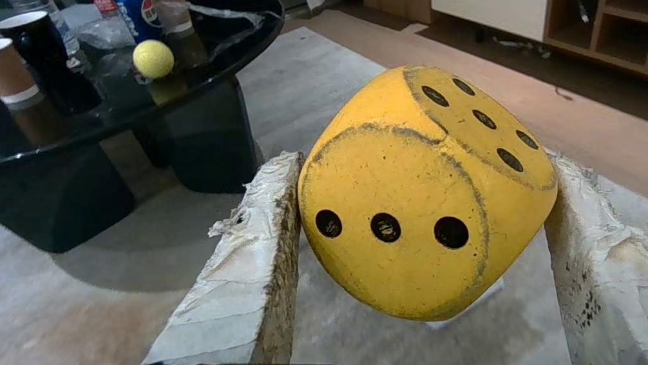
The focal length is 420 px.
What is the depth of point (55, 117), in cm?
68.5
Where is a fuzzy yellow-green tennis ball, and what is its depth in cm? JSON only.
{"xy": [152, 59], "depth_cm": 71.6}
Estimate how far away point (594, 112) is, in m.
1.27
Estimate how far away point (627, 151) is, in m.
1.12
